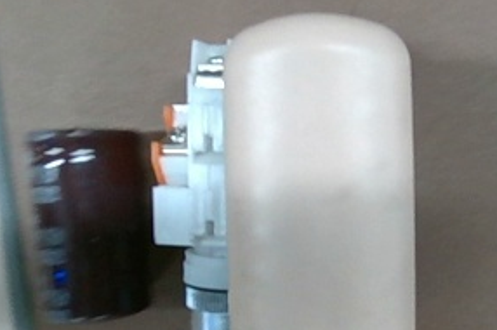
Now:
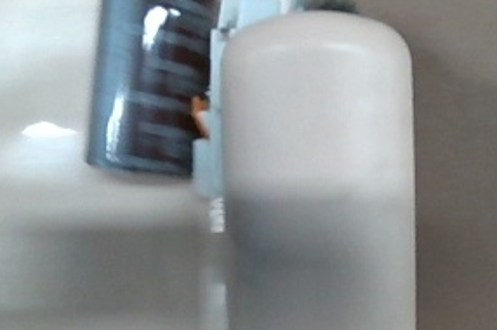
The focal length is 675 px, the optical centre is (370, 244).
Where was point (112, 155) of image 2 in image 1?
moved
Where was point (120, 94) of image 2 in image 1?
moved
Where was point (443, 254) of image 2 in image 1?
out of view
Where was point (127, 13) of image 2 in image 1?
moved
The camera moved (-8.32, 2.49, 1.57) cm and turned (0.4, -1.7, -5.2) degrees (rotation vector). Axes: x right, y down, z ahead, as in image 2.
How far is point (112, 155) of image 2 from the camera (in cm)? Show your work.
In image 1: it moved, so can't triangulate
Depth by eye ≈ 17.9 cm
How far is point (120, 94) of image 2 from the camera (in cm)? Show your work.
In image 1: it moved, so can't triangulate
Depth by eye ≈ 17.6 cm
